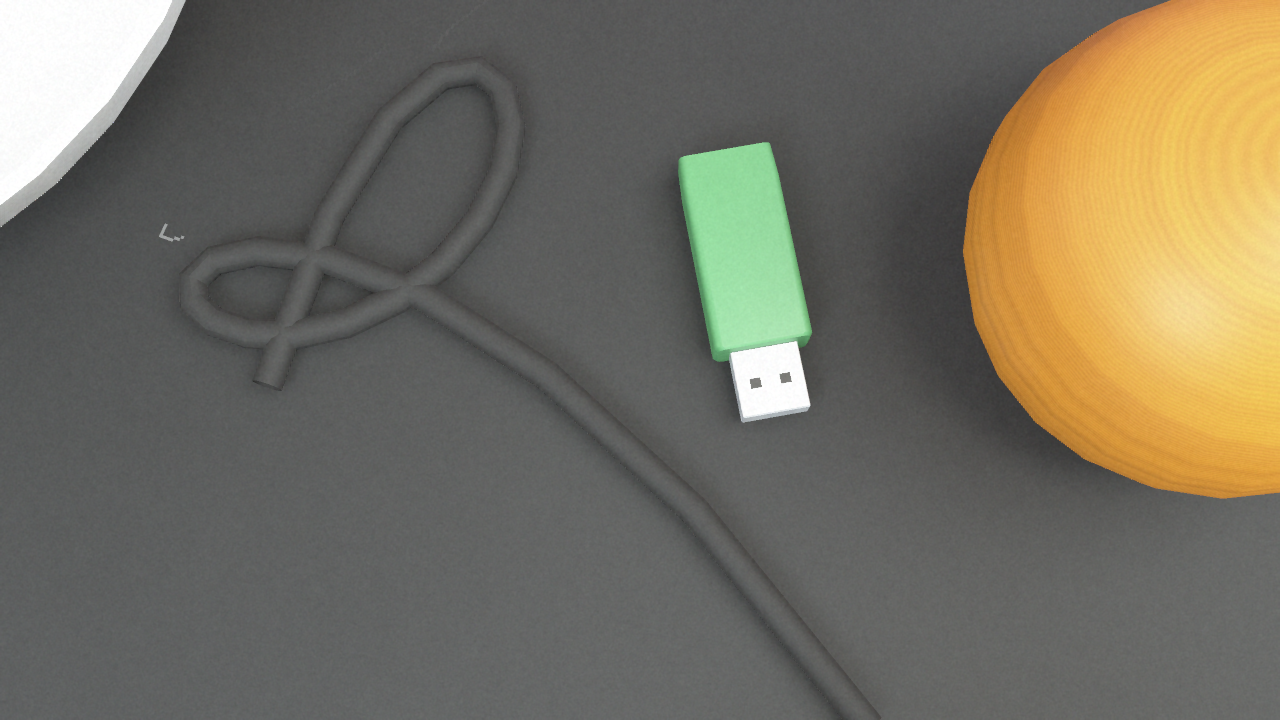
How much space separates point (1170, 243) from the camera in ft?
0.636

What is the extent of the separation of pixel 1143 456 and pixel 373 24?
160 millimetres

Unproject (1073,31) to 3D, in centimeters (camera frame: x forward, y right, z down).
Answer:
(27.3, 8.2, -6.2)

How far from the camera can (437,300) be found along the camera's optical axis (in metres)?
0.257

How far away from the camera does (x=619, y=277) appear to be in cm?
26.3

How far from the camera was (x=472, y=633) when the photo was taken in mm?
248

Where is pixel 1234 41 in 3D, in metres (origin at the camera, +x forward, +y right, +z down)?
(0.201, 0.083, -0.044)

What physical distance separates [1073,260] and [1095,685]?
84 mm

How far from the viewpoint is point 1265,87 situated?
0.196 meters

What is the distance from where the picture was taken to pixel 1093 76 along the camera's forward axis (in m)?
0.208

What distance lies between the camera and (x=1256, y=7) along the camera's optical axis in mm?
207

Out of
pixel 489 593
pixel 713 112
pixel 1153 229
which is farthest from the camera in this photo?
pixel 713 112

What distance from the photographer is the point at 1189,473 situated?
211mm

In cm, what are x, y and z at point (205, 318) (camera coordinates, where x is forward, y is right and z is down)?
(25.6, -7.7, -0.7)

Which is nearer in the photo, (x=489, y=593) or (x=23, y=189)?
(x=23, y=189)

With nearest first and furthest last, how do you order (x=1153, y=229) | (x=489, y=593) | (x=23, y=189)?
(x=1153, y=229) → (x=23, y=189) → (x=489, y=593)

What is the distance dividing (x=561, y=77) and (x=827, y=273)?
0.062 meters

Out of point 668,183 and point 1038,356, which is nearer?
point 1038,356

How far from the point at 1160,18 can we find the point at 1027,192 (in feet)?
0.105

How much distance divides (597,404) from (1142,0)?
0.130m

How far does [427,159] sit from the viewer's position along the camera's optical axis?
0.881 feet

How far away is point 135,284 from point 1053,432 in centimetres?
16.3
